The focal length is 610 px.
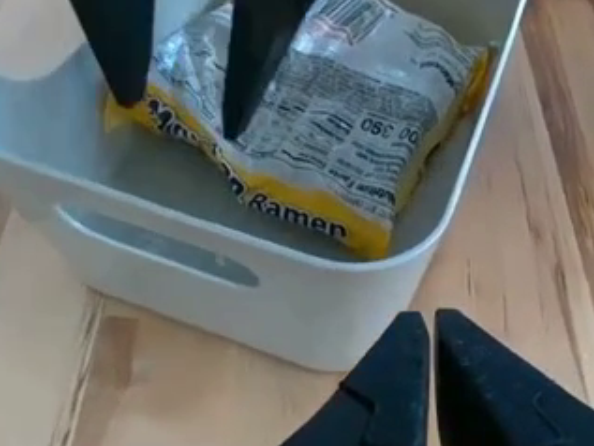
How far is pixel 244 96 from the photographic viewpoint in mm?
191

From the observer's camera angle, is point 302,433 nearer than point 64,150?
Yes

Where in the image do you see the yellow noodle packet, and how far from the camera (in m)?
(319, 105), 0.232 m

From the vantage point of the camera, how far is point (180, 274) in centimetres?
17.8

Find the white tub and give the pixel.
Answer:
(141, 248)

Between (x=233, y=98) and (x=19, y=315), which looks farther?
(x=19, y=315)

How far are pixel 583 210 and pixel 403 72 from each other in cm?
9.3

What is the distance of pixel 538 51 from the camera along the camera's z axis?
0.971 feet

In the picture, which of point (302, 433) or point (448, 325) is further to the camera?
point (448, 325)

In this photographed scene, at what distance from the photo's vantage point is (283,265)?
144 millimetres

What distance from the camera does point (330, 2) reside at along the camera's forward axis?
25.0cm

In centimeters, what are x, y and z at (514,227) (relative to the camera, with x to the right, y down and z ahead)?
(8.7, 0.2, 23.4)

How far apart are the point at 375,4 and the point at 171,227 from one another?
0.147 meters

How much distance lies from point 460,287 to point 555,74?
0.136 meters

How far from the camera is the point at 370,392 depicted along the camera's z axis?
0.233 feet

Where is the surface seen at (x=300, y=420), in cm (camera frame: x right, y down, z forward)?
(0.2, 6.3, 19.3)

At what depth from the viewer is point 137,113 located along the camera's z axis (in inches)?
9.63

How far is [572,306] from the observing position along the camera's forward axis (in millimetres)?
212

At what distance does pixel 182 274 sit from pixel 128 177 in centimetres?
8.7
